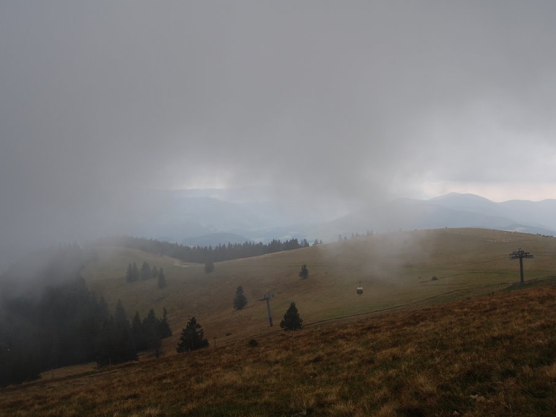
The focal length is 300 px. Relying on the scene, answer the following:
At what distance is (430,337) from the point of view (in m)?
17.9

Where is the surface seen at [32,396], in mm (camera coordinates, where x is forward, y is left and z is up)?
(22525, 18394, -14172)

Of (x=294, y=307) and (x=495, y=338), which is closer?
(x=495, y=338)

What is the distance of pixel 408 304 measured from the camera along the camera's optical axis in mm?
53918

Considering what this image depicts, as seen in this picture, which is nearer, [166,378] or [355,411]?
[355,411]

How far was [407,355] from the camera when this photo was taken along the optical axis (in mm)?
15061

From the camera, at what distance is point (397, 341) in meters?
18.6

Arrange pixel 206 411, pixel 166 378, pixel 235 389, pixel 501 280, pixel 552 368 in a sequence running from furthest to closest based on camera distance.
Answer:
pixel 501 280 → pixel 166 378 → pixel 235 389 → pixel 206 411 → pixel 552 368

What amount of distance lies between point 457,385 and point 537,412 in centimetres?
284

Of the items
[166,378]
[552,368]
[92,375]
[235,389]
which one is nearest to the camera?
[552,368]

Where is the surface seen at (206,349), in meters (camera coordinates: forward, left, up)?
(39.67, 9.52, -18.79)

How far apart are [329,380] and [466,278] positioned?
7181 cm

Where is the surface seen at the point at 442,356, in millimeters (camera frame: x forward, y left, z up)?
(13696, -7580, -6833)

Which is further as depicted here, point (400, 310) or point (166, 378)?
point (400, 310)

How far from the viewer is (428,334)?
62.3 ft

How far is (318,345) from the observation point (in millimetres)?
23232

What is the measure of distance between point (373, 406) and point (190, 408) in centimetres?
773

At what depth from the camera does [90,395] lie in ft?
62.4

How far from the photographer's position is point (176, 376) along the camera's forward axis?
20.5 metres

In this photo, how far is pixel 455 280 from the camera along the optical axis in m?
70.8

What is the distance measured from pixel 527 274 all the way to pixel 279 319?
186 feet

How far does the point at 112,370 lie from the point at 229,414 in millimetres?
30222

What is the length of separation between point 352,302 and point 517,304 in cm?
5309
